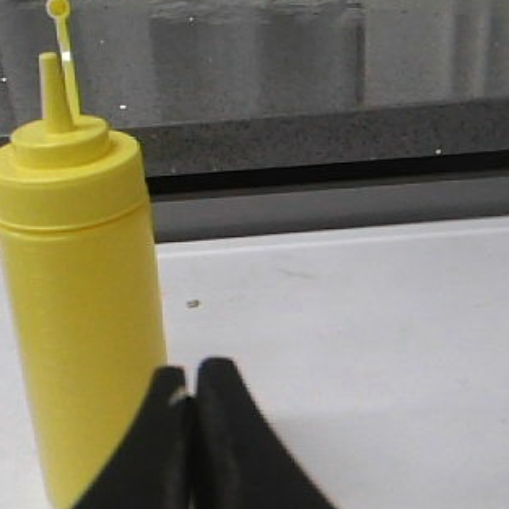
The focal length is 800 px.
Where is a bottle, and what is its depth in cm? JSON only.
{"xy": [70, 205], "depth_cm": 29.4}
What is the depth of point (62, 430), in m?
0.332
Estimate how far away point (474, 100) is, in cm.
55.6
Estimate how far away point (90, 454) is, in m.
0.336
